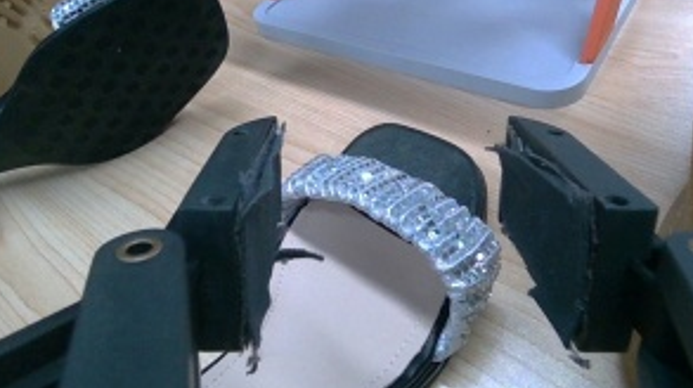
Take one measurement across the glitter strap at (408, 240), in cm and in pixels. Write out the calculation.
Physical size ≈ 8.5 cm
Edges: (324, 156), (478, 310)
Size in pixels = sqrt((478 - 324)^2 + (310 - 156)^2) = 218 px
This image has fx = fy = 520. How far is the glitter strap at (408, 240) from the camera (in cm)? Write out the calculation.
Depth = focal length * physical size / size in pixels = 520 * 8.5 / 218 = 20.3 cm
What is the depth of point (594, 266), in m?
0.074
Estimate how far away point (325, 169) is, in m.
0.206
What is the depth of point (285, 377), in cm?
17.2
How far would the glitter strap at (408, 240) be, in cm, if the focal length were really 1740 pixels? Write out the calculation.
Depth = focal length * physical size / size in pixels = 1740 * 8.5 / 218 = 67.8 cm
